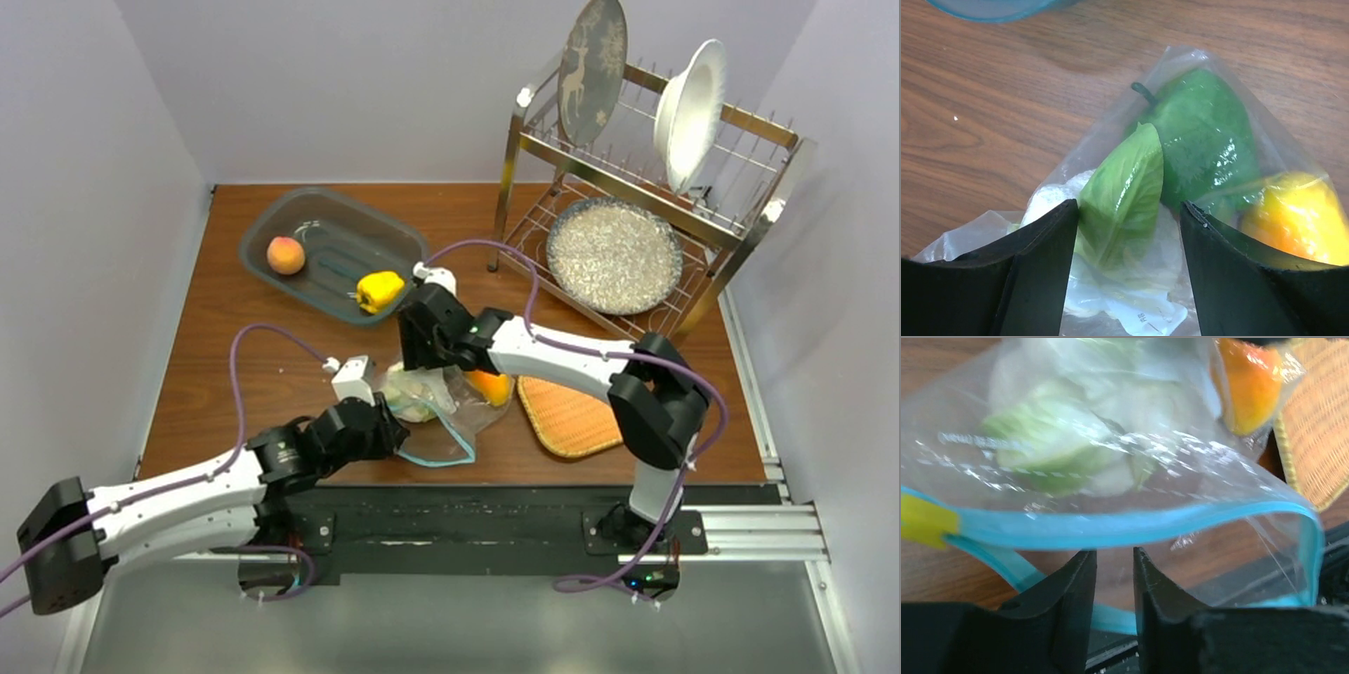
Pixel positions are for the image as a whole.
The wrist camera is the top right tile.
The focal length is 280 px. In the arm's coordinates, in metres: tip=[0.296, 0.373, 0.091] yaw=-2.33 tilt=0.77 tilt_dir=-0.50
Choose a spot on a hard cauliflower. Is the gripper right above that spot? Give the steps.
Hard cauliflower: pixel (1052, 200)
Where the gripper would land: (1128, 205)
Gap right in the picture ≈ -0.045 m
Gap up in the picture ≈ 0.001 m
Picture right, in the arm's axes = (cos(yaw), sin(yaw)) = (cos(-2.33), sin(-2.33)) = (-0.688, -0.725)
Picture up, in the arm's axes = (-sin(yaw), cos(yaw)) = (0.725, -0.688)
Move = gap right · picture right + gap up · picture up = -0.045 · (-0.688, -0.725) + 0.001 · (0.725, -0.688) = (0.032, 0.032) m
Goal = tip + move = (0.296, 0.373) + (0.032, 0.032) = (0.328, 0.405) m
Distance to move = √(0.032² + 0.032²) = 0.045 m
Lined up (within 0.02 m)? 0.045 ≥ 0.02, so no
